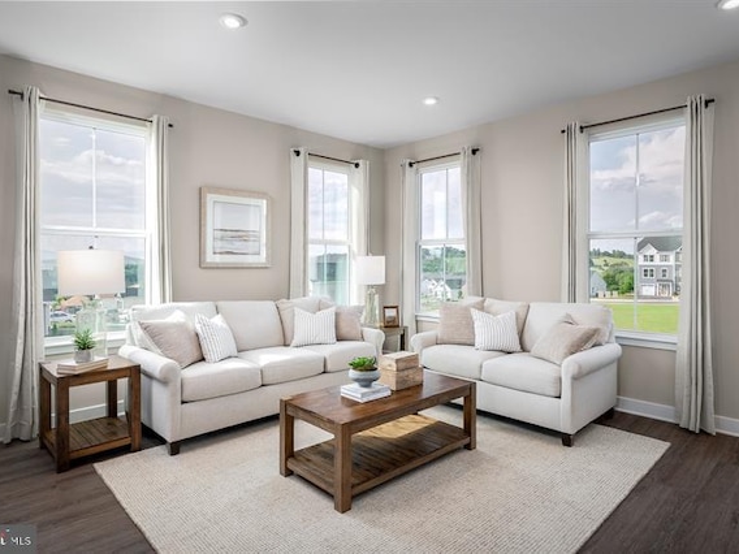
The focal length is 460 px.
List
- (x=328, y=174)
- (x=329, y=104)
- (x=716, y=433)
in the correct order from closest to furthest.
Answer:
(x=716, y=433)
(x=329, y=104)
(x=328, y=174)

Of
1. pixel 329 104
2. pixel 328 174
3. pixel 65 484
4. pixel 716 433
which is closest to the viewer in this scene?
pixel 65 484

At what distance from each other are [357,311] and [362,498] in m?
2.38

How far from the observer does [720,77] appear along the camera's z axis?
3634 mm

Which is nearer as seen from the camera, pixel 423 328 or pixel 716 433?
pixel 716 433

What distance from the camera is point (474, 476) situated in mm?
2816

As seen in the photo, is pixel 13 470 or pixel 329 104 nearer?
pixel 13 470

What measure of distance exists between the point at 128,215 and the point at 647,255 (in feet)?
15.3

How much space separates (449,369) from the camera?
4.07m

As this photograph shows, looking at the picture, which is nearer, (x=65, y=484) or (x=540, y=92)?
(x=65, y=484)

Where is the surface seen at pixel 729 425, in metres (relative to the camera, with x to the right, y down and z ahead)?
(2.77, 1.15, 3.58)

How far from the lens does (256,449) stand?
3211 mm

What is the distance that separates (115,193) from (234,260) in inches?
48.5

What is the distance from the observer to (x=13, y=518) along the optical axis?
2325 millimetres

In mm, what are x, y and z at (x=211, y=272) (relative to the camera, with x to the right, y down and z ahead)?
(-1572, -45, 4540)

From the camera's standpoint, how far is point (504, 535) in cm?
221

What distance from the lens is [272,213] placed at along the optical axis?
197 inches

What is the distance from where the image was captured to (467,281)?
5.22 meters

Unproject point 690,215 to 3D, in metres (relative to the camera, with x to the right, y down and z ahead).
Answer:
(2.55, -0.49, 3.70)

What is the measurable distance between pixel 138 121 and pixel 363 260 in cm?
261

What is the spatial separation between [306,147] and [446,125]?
63.6 inches

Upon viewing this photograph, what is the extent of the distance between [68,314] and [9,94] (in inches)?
67.3

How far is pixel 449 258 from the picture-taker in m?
5.66
